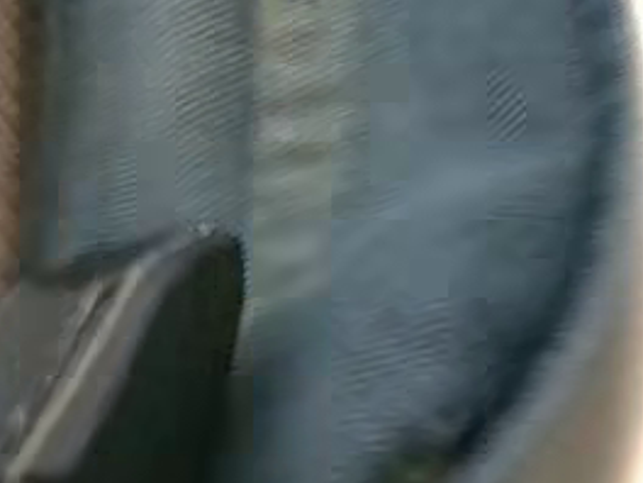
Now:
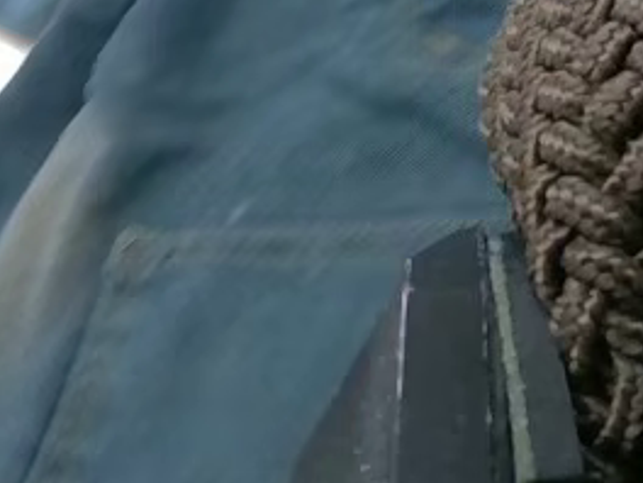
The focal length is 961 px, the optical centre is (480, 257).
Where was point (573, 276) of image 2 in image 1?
moved
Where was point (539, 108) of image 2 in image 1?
moved
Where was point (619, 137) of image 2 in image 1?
moved
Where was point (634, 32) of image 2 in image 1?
moved
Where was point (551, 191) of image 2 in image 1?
moved
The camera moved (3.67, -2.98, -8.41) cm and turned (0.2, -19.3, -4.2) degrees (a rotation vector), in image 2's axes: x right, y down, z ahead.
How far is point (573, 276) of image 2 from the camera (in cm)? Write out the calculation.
In image 1: it moved, so can't triangulate
Estimated depth ~ 7.4 cm
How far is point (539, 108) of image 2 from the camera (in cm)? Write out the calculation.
In image 1: it moved, so can't triangulate
Estimated depth ~ 8.1 cm
